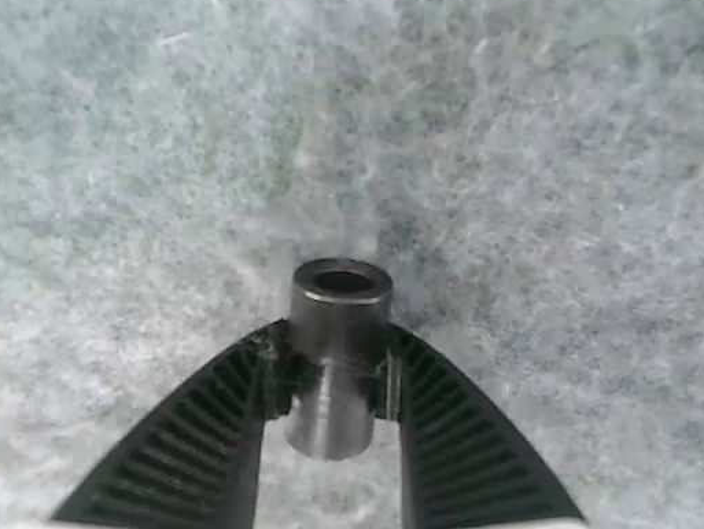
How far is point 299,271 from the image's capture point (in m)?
0.113

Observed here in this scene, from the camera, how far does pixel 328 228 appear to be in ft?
0.402

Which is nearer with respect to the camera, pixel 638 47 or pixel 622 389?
pixel 638 47

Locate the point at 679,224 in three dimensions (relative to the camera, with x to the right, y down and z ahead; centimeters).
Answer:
(6.3, -0.8, 11.7)

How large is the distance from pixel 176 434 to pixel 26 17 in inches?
3.04

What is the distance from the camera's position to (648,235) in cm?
11.9

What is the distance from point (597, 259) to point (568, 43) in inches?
1.66

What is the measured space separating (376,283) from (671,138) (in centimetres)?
6.0

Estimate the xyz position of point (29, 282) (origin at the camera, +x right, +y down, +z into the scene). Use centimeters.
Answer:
(-6.8, 0.4, 13.4)

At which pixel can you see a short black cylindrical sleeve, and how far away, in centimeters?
(338, 312), 10.4 centimeters

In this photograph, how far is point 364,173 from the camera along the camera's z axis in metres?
0.117

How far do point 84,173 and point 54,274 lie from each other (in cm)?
2.4

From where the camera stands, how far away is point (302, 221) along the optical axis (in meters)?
0.122

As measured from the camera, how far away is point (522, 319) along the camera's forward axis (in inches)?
5.05

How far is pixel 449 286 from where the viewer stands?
12.6 cm

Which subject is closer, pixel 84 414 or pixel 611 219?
pixel 611 219

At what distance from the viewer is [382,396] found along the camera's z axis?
114 mm
